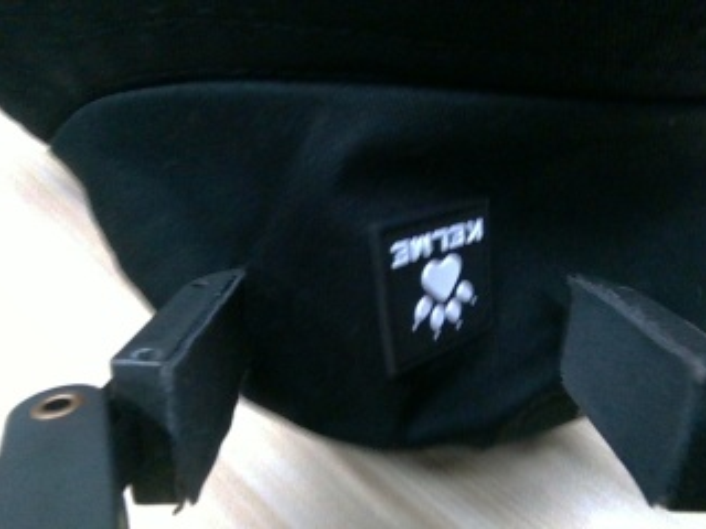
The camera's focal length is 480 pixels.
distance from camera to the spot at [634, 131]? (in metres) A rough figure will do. roughly 0.10 metres
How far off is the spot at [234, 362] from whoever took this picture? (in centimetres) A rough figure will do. roughly 9 centimetres
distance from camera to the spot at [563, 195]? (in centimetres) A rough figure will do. roughly 9 centimetres
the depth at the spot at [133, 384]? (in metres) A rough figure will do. roughly 0.06 metres
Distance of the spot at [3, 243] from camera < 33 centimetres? yes
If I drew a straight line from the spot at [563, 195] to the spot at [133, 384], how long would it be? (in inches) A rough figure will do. roughly 3 inches
